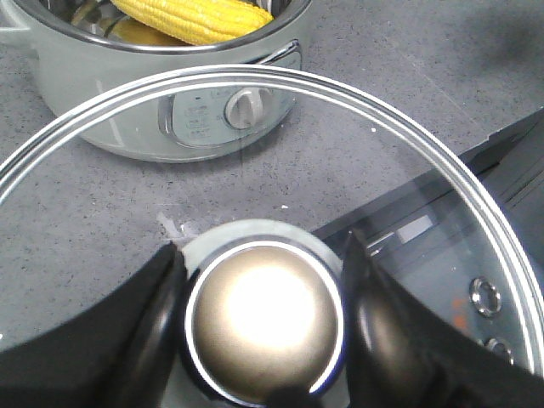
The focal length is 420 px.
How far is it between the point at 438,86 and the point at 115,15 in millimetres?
351

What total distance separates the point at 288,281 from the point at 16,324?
0.267 metres

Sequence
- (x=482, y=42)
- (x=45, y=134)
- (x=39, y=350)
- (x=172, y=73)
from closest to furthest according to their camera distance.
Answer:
(x=39, y=350) → (x=45, y=134) → (x=172, y=73) → (x=482, y=42)

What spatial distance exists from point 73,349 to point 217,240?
0.055 metres

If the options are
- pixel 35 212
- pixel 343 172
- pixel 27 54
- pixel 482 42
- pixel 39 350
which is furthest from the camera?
pixel 482 42

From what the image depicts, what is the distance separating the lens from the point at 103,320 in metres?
0.078

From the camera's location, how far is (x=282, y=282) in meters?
0.108

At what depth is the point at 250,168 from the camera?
386 millimetres

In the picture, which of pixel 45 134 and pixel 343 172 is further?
pixel 343 172

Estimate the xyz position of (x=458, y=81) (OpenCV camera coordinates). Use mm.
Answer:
(216, -121, 487)

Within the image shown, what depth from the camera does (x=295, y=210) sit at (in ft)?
1.201

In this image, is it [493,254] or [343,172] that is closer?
[493,254]

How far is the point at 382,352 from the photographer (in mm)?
88

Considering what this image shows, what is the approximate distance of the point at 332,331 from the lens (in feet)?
0.342

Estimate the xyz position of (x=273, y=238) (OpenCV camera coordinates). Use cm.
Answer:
(0.0, 1.4, 11.3)

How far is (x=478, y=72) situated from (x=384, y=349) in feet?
1.632

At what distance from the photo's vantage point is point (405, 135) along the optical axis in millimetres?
201

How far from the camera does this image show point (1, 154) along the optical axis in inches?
14.40

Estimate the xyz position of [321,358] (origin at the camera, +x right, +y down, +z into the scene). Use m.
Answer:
(0.012, 0.042, 0.101)

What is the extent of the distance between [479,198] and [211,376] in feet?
0.469

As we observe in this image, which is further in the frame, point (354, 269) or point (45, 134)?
point (45, 134)

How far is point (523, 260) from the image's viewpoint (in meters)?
0.176

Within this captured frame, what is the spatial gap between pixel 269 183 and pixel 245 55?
0.131 metres
